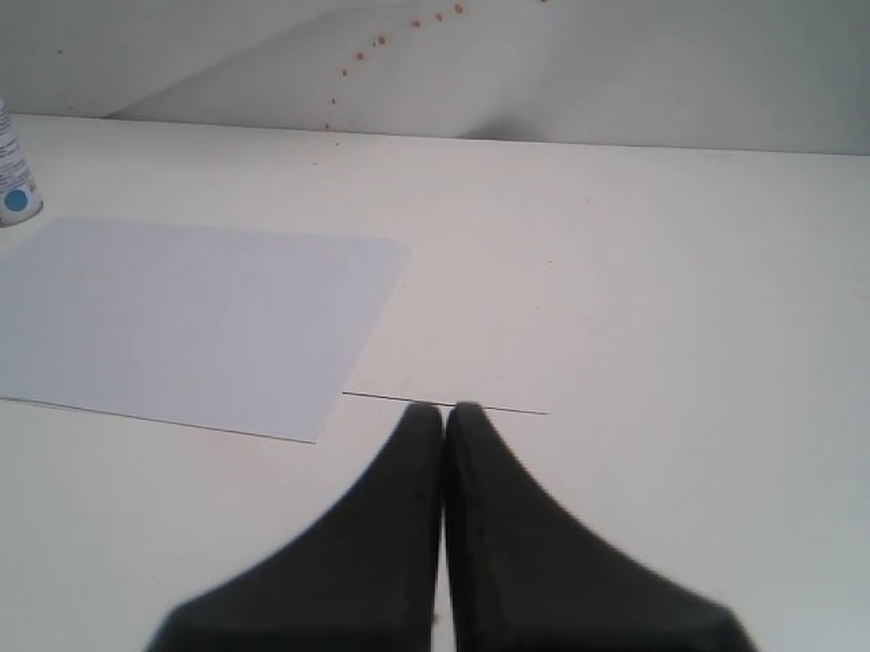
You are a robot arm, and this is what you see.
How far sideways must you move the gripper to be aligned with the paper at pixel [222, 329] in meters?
Left 0.135 m
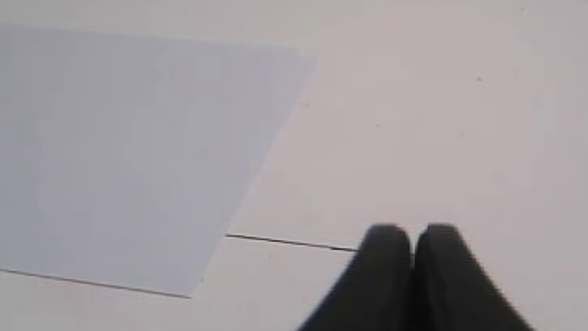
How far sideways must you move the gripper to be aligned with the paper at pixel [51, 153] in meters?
Left 0.183 m
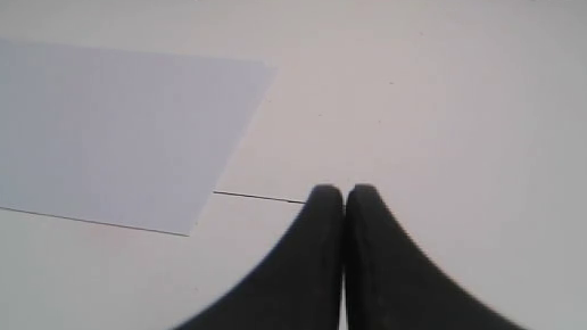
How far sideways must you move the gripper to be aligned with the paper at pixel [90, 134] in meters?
Left 0.183 m
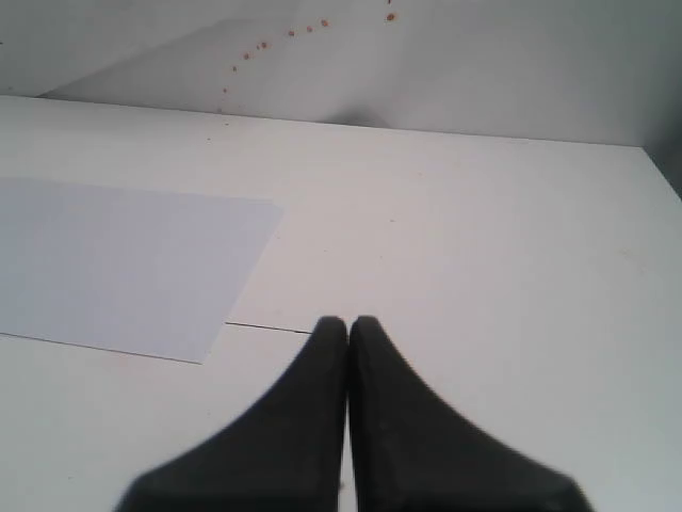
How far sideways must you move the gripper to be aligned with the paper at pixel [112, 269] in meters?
Left 0.182 m
